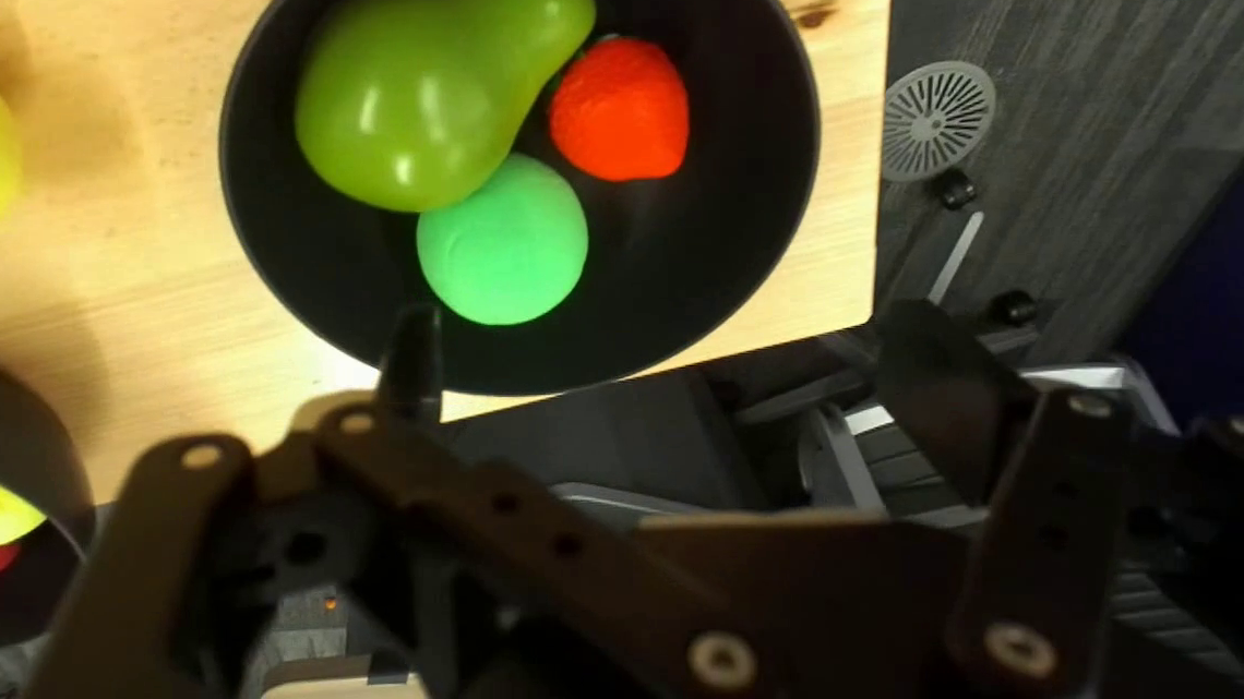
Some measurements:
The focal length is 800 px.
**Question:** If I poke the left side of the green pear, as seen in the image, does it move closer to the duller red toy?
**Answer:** yes

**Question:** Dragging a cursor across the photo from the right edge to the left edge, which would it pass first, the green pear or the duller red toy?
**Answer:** the duller red toy

